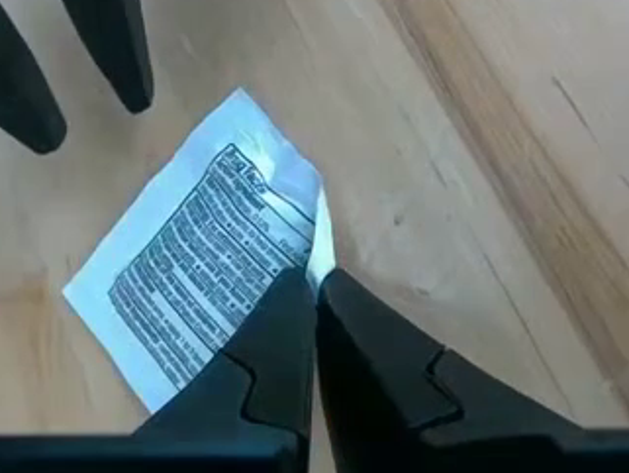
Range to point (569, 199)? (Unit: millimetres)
100 mm

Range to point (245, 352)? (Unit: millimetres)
76 mm

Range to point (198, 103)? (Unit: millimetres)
124 mm

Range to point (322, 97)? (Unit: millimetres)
115 mm

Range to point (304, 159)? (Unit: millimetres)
115 mm

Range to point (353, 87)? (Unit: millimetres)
113 mm

